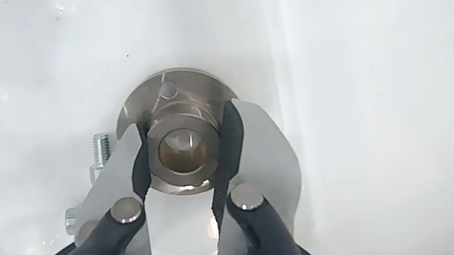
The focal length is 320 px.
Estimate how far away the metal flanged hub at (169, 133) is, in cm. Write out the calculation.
Physical span ≈ 4.9 cm
Edge pixels: (156, 188), (186, 68)
Apparent span = √((186 − 156)² + (188 − 68)²) = 124 px
Depth = focal length × physical span ÷ apparent span = 320 × 4.9 ÷ 124 = 12.6 cm
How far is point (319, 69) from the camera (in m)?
0.134
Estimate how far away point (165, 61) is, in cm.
13.3
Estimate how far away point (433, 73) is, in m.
0.135
